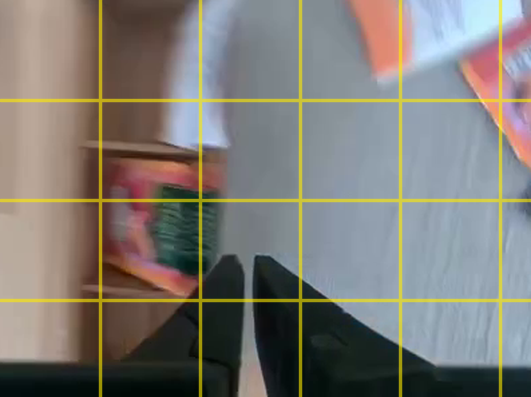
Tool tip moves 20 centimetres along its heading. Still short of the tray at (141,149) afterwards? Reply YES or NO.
NO.
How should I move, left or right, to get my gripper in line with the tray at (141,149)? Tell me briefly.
Left, no doubt.
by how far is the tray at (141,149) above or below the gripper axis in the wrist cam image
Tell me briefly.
0.9 centimetres up.
